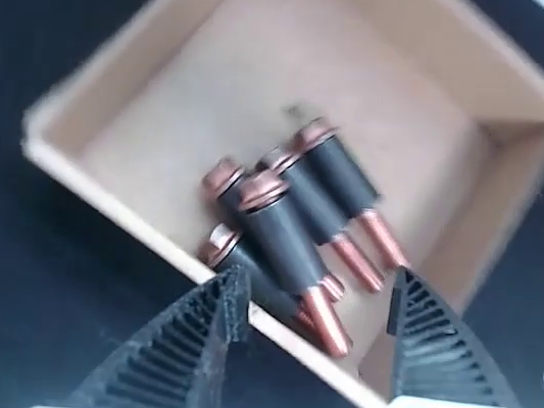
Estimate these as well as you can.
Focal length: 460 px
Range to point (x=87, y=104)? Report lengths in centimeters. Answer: Roughly 17.5 cm.
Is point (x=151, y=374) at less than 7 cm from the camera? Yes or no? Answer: no
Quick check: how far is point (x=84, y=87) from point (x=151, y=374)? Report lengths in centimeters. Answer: Estimated: 11.5 cm.
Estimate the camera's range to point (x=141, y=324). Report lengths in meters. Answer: Maybe 0.193 m.
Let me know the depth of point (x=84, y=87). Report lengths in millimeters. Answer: That's 167 mm.
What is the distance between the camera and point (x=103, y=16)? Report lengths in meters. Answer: Looks like 0.202 m.
